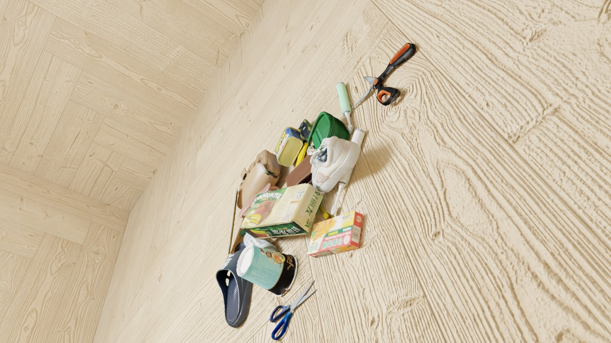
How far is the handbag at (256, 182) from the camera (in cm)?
138.9
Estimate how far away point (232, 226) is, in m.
1.399
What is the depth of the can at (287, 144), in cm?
133.4
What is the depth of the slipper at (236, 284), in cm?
125.0
